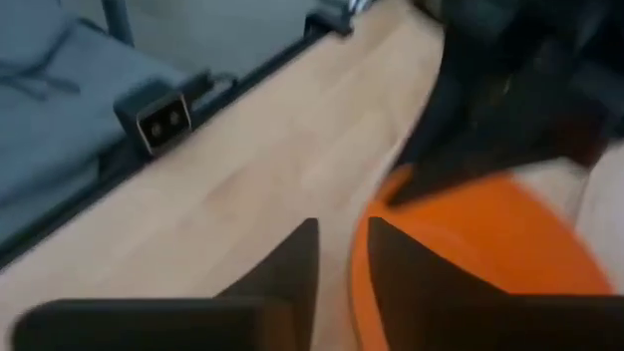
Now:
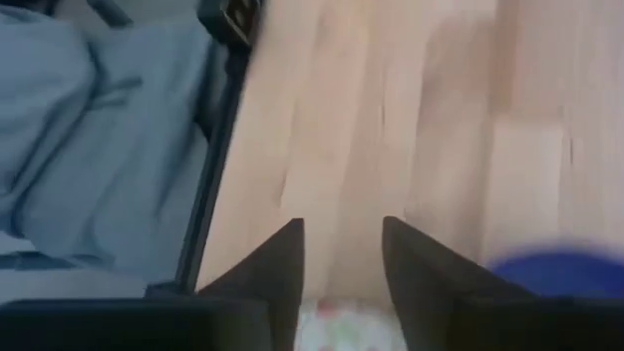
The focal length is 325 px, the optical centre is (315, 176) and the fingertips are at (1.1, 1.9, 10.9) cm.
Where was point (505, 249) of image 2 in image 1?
out of view
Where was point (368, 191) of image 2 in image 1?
out of view
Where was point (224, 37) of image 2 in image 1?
[132, 136]
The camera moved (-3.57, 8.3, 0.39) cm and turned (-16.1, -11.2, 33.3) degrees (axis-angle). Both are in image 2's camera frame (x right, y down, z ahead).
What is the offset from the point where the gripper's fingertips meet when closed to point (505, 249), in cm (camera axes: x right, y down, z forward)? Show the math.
Match in image 1: out of view, so can't triangulate
Depth by eye: about 20.3 cm
Right of the camera = (x - centre x) * depth / focal length = (505 - 315) * 20.3 / 325 = 11.9 cm
Down from the camera = (y - centre y) * depth / focal length = (249 - 176) * 20.3 / 325 = 4.6 cm
From the fingertips = (right, down, depth) - fingertips = (11.9, 4.6, 20.3) - (1.1, 1.9, 10.9) = (10.8, 2.7, 9.4) cm
Would closing now pinch that exact spot? no
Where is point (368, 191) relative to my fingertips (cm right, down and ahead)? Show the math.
Match in image 1: out of view, so can't triangulate
Depth by eye: about 23.5 cm
Right of the camera = (x - centre x) * depth / focal length = (368 - 315) * 23.5 / 325 = 3.8 cm
Down from the camera = (y - centre y) * depth / focal length = (191 - 176) * 23.5 / 325 = 1.1 cm
From the fingertips = (right, down, depth) - fingertips = (3.8, 1.1, 23.5) - (1.1, 1.9, 10.9) = (2.7, -0.8, 12.6) cm
Would closing now pinch that exact spot? no
